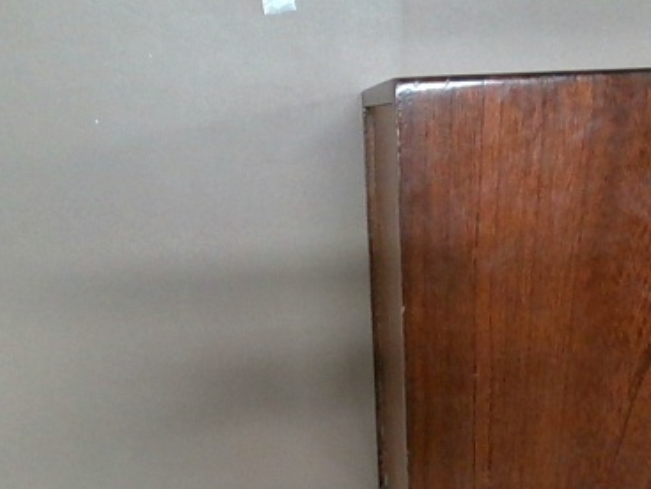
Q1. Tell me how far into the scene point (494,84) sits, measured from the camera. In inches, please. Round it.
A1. 13

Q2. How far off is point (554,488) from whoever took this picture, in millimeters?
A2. 367

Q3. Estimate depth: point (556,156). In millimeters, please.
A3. 333

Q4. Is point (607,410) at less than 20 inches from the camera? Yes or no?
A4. yes

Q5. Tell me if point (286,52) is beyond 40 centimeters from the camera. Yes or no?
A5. yes

